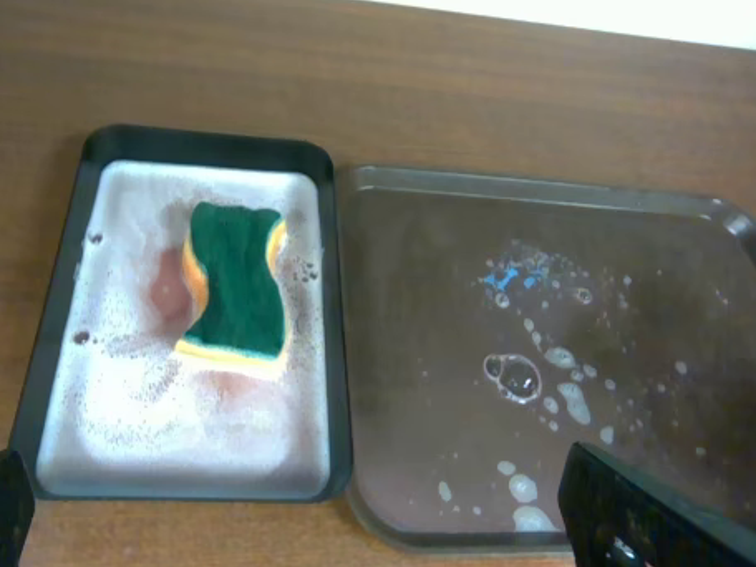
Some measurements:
- Robot, is the sponge at (234, 337) under 0.18 m from your finger tips?
- Nope
